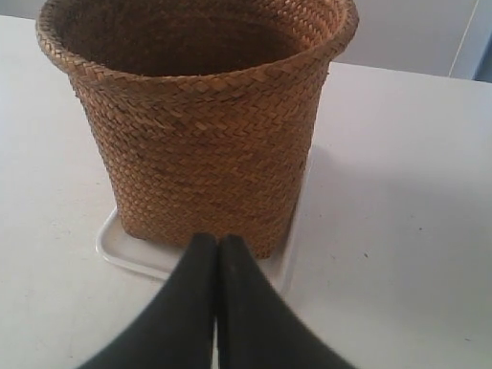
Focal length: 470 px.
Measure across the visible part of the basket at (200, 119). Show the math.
True size ≈ 23.2 cm
Edge pixels: (38, 41), (312, 132)
Apparent size = √((312 - 38)² + (132 - 41)²) = 289 px
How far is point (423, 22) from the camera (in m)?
0.987
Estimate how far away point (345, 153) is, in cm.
60.7
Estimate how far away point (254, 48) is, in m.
0.520
